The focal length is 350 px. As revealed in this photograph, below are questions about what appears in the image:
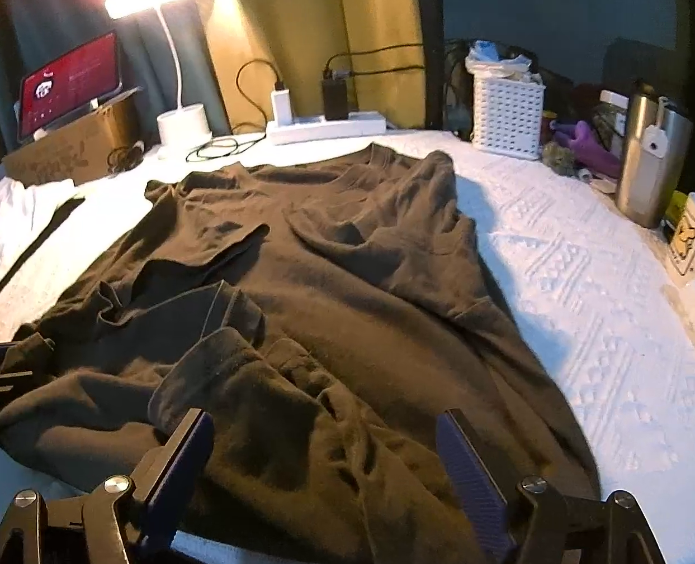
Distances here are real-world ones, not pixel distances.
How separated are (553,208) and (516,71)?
0.20 meters

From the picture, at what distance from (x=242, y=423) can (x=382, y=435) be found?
5.9 cm

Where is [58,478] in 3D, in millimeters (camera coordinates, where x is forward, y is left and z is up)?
(109, 149, -97)

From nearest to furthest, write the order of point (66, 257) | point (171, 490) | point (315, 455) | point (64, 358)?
1. point (171, 490)
2. point (315, 455)
3. point (64, 358)
4. point (66, 257)

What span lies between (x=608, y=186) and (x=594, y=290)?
238mm

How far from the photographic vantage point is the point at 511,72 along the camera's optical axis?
13.83 inches

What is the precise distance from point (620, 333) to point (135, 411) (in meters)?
0.30

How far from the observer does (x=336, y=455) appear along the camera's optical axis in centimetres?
11.9

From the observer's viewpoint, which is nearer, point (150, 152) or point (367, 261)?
point (367, 261)

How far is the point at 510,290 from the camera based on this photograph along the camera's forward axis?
0.22m

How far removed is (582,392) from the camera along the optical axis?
0.508 feet

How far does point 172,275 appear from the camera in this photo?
22.1 cm

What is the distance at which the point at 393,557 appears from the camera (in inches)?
3.39

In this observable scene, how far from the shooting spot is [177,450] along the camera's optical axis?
7.8 centimetres

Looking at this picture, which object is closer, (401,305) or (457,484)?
(457,484)

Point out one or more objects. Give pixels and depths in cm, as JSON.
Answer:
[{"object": "dark shirt", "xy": [329, 288], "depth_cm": 22.6}]

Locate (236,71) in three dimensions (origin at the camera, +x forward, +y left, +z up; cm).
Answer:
(49.0, 17.9, 36.5)

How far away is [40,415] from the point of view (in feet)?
0.40
